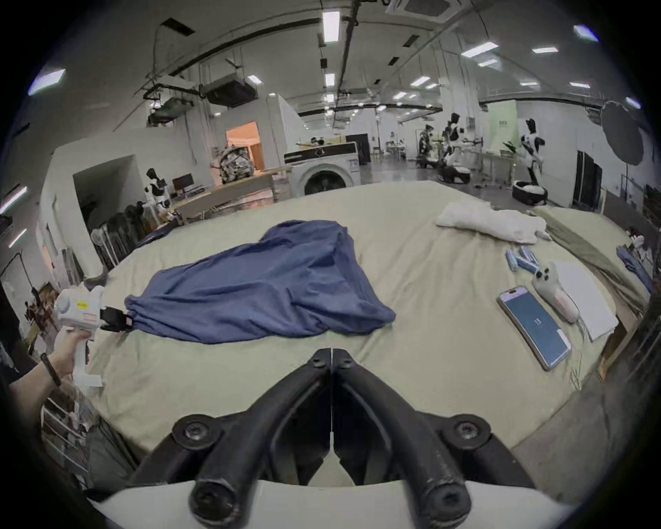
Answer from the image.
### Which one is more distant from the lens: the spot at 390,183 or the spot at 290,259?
The spot at 390,183.

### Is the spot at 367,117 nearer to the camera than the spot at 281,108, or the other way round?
The spot at 281,108.

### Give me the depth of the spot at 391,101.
217in.

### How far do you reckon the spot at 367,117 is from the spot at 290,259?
314in.

